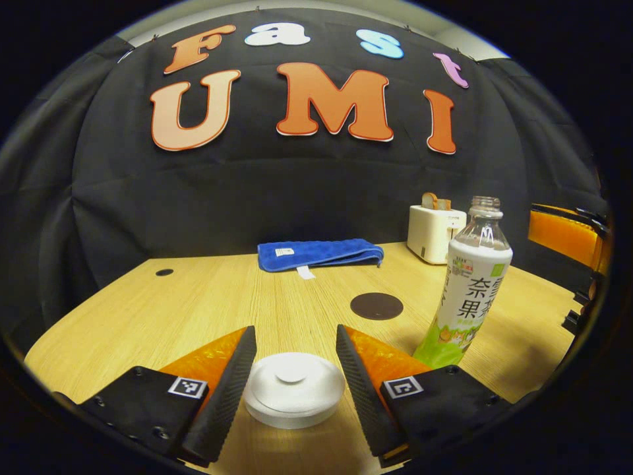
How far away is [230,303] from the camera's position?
382 millimetres

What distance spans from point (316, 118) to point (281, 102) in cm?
12.1

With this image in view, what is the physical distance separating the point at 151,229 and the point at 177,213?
0.433 ft

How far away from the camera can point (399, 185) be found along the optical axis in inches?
25.57

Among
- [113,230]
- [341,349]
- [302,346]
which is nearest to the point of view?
[341,349]

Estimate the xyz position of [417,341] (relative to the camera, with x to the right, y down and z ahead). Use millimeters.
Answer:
(156, 172, 253)

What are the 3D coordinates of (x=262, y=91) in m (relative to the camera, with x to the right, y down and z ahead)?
(-0.148, -0.515, 0.488)

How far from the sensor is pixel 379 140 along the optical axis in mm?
583

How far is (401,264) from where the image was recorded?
0.571 m

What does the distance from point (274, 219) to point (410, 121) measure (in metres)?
0.607

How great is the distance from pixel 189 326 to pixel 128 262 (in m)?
0.539

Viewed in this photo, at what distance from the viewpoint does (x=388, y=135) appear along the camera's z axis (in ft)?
1.898

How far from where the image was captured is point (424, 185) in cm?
66.2

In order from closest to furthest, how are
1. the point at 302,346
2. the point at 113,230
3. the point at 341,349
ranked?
the point at 341,349 → the point at 302,346 → the point at 113,230

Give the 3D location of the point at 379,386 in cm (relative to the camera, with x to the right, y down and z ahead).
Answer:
(3.1, 7.5, 6.9)

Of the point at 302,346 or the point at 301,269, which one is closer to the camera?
the point at 302,346

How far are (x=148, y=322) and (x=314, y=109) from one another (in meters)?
0.739

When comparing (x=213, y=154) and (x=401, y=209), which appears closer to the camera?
(x=213, y=154)

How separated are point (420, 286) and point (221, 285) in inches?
18.51

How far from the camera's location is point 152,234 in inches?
22.76

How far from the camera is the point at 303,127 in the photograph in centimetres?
55.0

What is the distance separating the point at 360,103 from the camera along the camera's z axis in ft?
1.737
